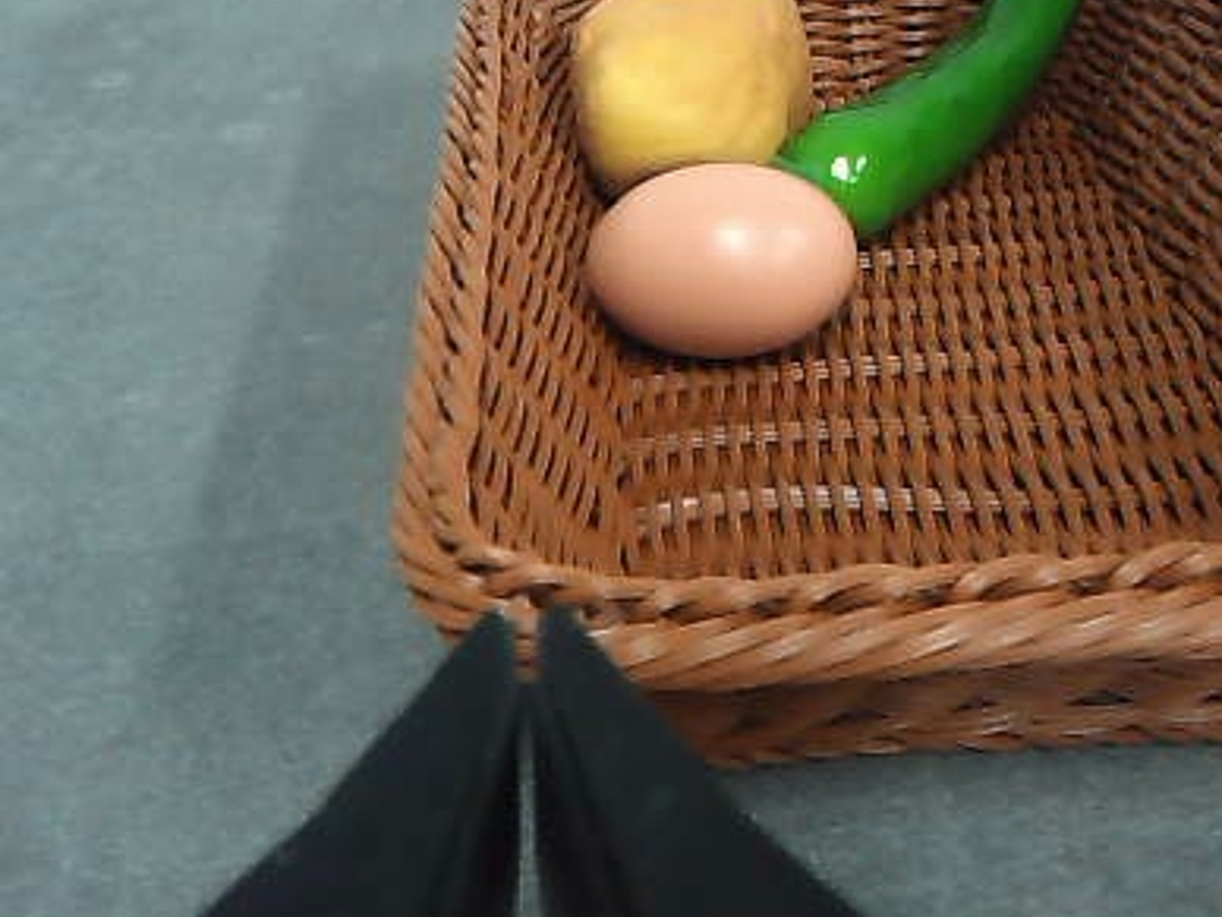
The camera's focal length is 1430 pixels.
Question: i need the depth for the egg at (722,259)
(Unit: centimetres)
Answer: 30.5 centimetres

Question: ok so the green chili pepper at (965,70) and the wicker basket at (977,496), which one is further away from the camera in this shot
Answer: the green chili pepper

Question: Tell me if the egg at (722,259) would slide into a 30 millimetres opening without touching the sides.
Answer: nope

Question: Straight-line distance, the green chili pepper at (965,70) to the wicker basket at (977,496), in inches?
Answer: 5.1 inches

